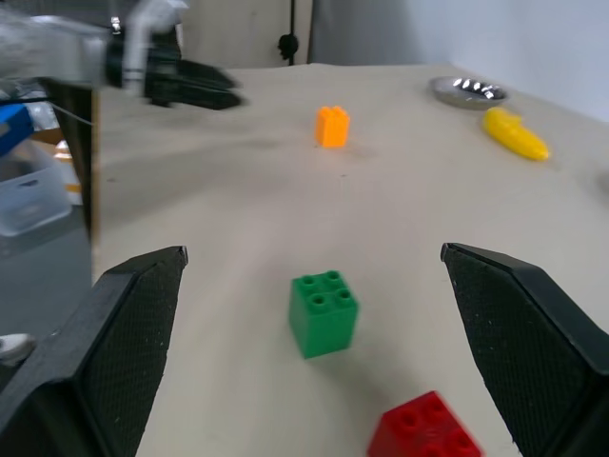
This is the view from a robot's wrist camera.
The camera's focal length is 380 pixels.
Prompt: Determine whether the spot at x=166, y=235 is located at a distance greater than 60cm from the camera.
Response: no

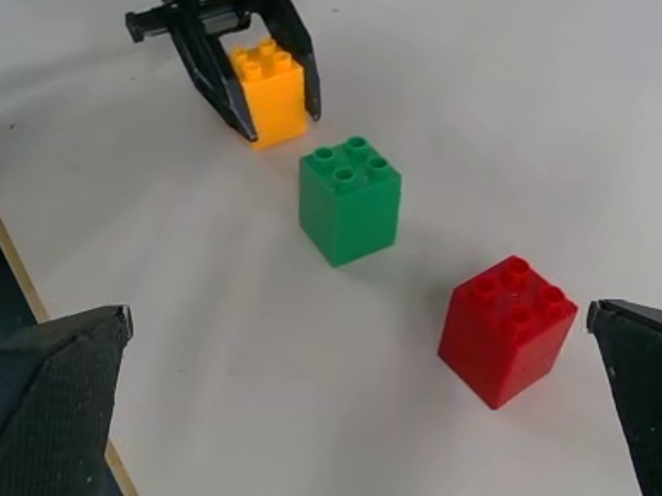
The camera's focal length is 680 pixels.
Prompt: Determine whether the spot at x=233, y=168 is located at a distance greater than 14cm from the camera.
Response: yes

